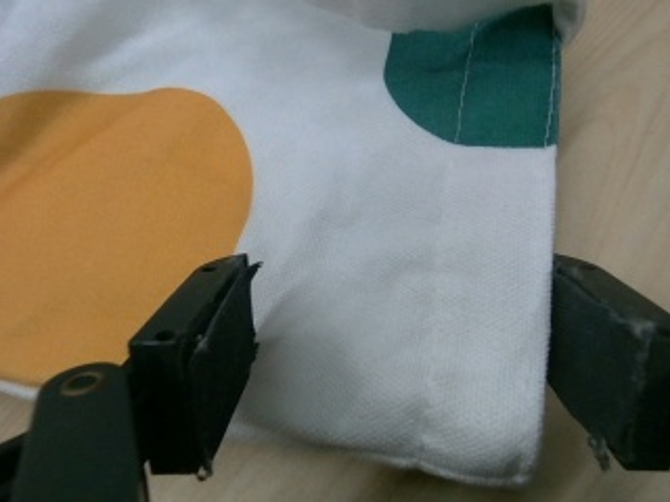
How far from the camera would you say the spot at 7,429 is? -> 13.0 centimetres
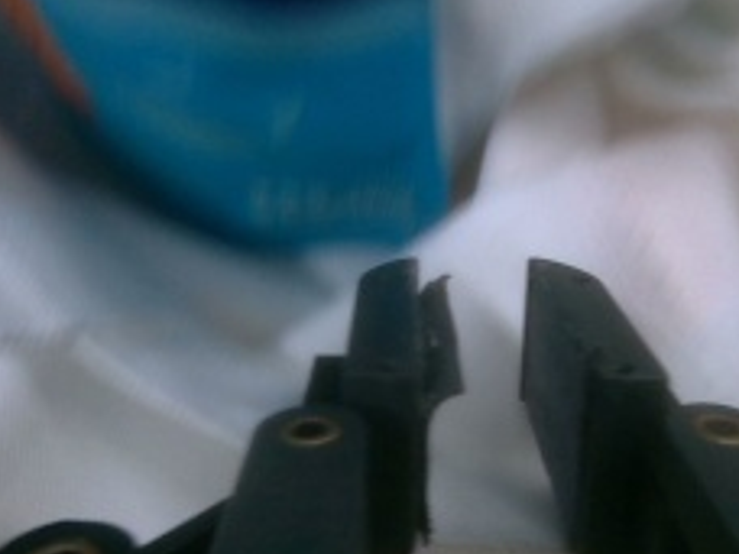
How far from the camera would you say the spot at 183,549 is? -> 6.5 centimetres
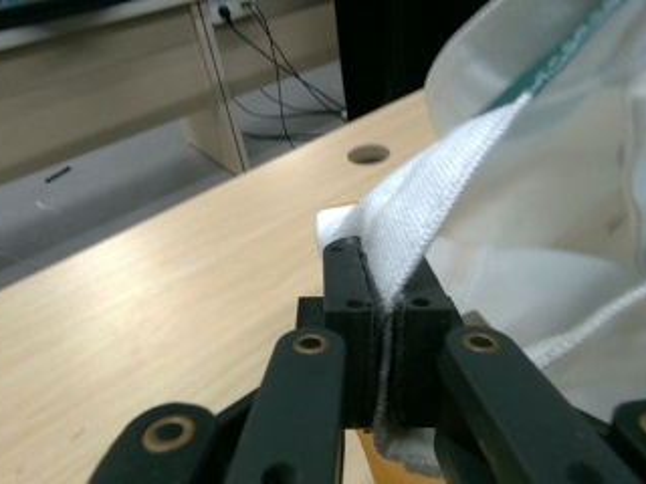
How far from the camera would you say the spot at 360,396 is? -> 8.1 centimetres
